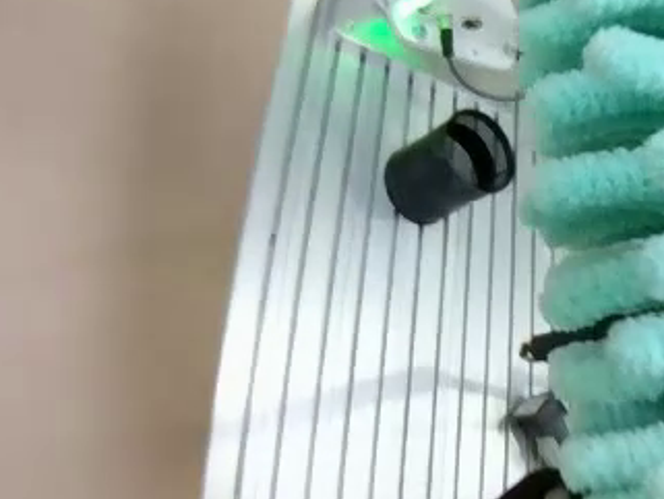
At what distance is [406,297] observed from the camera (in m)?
0.601

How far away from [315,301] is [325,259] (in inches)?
1.32

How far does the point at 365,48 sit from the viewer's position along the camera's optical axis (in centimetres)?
60.4

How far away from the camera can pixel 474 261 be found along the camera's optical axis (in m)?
0.655

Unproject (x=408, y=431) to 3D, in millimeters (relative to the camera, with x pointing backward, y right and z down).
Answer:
(-575, 57, 144)

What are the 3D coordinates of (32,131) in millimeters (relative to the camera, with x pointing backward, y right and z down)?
(-366, -158, -58)

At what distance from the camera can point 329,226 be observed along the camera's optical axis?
0.566m

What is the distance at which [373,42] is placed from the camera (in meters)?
0.605

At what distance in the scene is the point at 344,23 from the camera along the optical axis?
1.943 feet

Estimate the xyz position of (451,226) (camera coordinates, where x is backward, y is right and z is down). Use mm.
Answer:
(-642, 104, -19)

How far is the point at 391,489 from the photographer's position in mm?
552

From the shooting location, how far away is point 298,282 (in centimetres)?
54.4

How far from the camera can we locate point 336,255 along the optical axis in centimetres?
56.7
